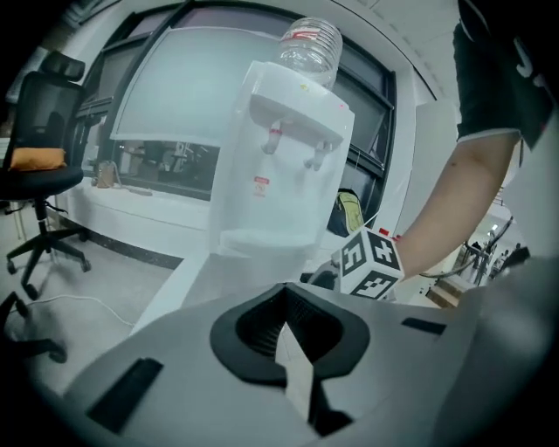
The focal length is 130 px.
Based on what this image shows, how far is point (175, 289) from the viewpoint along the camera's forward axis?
151mm

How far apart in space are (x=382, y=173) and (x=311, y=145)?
4.280 ft

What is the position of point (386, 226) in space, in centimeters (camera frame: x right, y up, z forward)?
(102.5, -5.0, 108.7)

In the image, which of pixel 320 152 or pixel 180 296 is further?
pixel 320 152

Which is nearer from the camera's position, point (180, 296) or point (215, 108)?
point (180, 296)

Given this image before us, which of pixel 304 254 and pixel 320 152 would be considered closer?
pixel 320 152

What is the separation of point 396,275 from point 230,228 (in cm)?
30.5

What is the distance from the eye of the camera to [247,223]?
0.302 m

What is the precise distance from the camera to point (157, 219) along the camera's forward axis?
0.545 meters

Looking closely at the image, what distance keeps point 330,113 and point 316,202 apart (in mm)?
229

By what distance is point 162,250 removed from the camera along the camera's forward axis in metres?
0.574

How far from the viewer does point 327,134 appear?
280mm

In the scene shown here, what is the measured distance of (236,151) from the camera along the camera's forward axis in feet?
0.789

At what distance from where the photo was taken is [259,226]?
0.314 meters

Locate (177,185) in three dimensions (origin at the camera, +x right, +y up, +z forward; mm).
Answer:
(-756, 264, 814)

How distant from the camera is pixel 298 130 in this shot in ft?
0.861

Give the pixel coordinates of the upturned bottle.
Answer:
[311, 48]

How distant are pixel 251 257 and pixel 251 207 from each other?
11.7 cm
